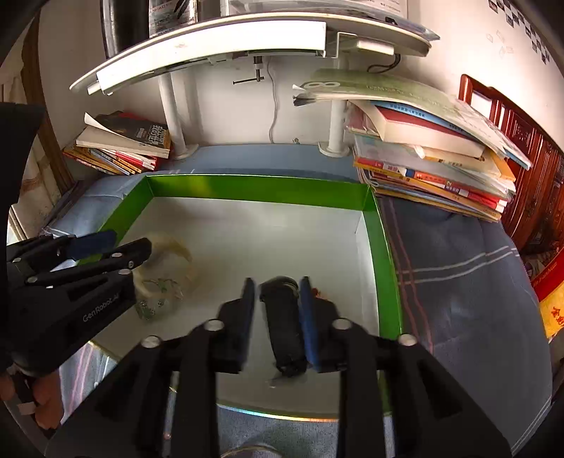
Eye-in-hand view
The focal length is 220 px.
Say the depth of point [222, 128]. 47.4 cm, roughly.
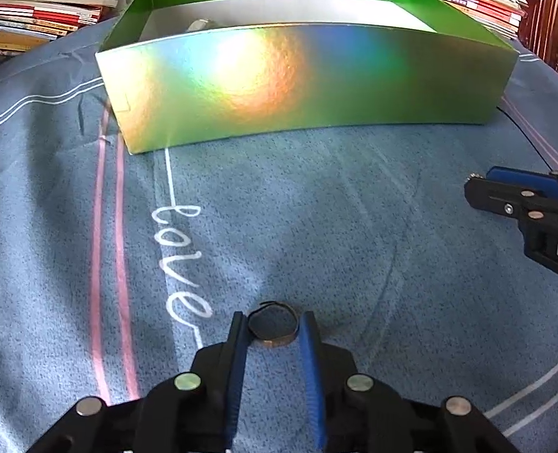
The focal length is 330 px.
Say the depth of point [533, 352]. 11.9 cm, roughly.
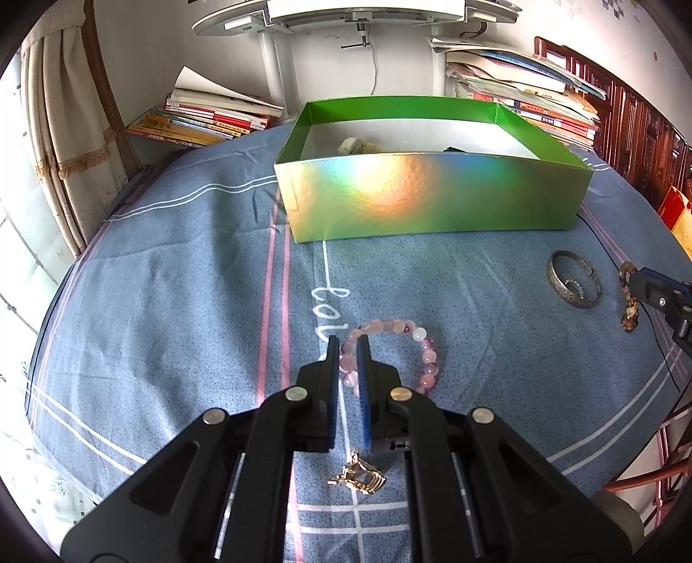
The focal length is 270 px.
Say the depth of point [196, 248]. 23.0 cm, roughly.
